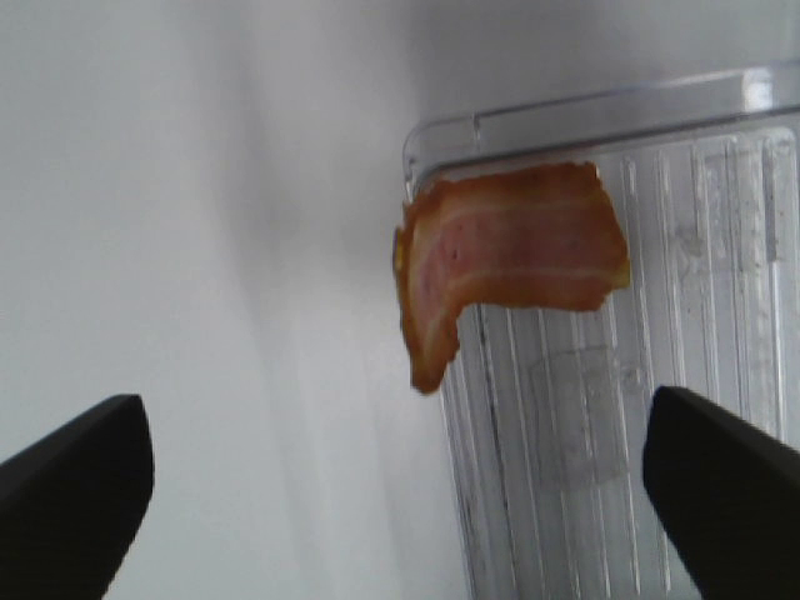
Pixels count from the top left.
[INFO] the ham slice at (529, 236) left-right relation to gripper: right
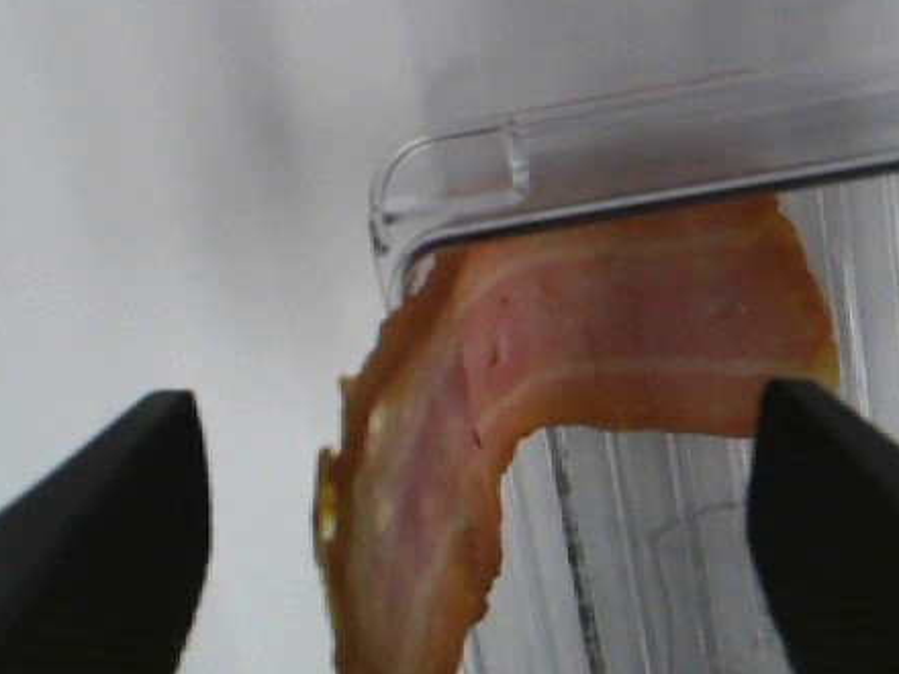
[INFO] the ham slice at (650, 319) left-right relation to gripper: right
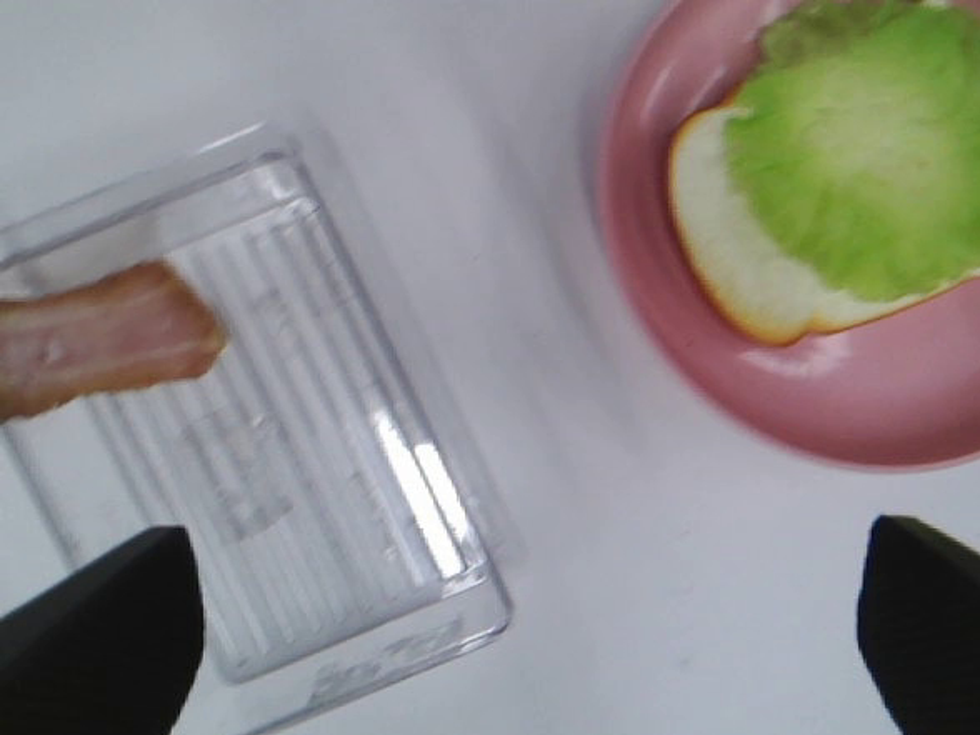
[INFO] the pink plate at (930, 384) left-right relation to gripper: right
